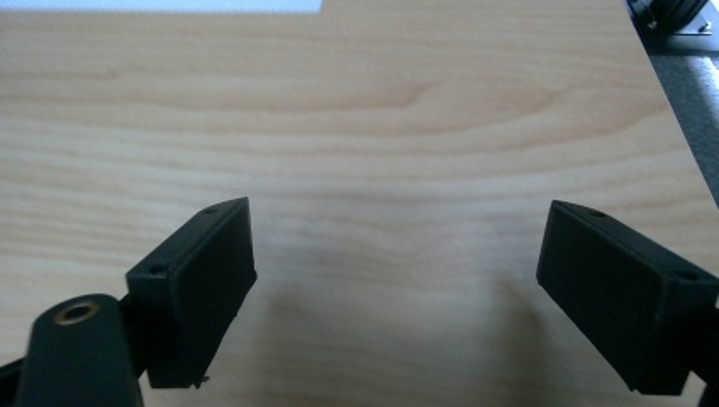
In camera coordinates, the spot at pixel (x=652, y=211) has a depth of 0.120 meters.
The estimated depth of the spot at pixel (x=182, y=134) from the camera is 0.142 meters.
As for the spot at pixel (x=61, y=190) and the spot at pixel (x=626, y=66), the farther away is the spot at pixel (x=626, y=66).
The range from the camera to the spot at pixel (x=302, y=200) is 0.126 meters.
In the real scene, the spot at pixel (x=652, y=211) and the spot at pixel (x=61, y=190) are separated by 0.204 meters, point to point.
